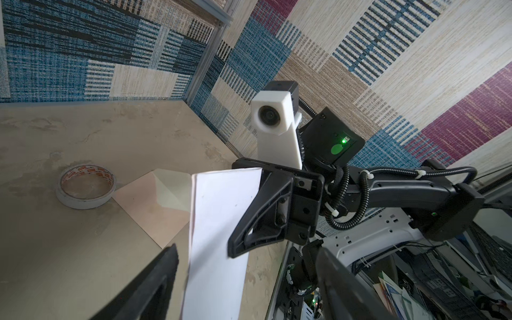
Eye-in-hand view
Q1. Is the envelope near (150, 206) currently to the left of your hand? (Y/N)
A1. Y

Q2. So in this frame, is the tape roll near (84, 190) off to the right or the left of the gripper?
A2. Left

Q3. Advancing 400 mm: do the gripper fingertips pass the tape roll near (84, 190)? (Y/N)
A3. Y

